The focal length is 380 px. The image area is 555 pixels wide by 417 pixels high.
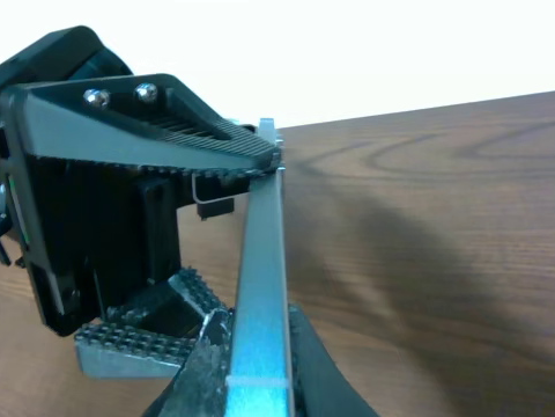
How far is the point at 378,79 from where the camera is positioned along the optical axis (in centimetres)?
51.0

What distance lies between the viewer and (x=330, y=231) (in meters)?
0.425

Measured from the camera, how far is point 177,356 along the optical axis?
0.464ft

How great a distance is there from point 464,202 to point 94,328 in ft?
1.198

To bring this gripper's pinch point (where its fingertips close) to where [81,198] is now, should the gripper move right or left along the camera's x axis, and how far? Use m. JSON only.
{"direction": "left", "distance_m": 0.065}

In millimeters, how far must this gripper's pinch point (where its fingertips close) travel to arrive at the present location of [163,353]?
64

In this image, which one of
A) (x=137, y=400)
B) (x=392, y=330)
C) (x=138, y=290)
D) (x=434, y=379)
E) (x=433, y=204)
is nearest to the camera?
(x=138, y=290)

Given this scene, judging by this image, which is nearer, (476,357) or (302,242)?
(476,357)

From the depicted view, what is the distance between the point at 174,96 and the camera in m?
0.136

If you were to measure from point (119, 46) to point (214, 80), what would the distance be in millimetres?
161

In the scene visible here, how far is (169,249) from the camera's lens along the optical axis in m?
0.179

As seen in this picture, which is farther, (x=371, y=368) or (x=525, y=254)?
(x=525, y=254)

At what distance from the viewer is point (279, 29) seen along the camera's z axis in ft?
1.612

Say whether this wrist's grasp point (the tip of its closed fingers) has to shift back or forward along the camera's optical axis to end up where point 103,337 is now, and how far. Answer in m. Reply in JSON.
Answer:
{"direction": "forward", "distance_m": 0.055}

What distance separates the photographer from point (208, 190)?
0.203 m

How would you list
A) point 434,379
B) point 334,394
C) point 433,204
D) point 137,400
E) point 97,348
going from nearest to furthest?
point 334,394, point 97,348, point 434,379, point 137,400, point 433,204

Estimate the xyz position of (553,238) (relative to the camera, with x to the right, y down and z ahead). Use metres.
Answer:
(0.234, 0.025, 0.339)

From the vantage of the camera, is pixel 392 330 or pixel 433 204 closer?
pixel 392 330

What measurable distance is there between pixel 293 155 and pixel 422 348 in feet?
1.061

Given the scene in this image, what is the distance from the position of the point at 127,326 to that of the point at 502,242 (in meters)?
0.329

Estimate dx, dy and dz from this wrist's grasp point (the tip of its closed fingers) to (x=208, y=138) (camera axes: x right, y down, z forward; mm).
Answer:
(-13, -56, 19)

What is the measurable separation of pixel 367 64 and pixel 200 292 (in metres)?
0.419

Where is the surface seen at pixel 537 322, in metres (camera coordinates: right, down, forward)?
(0.192, 0.085, 0.295)

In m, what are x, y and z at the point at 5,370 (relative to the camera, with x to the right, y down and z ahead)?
(-0.333, 0.198, 0.428)

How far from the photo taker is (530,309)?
303 mm

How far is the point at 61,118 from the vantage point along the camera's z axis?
103 mm

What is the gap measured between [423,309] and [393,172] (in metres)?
0.186
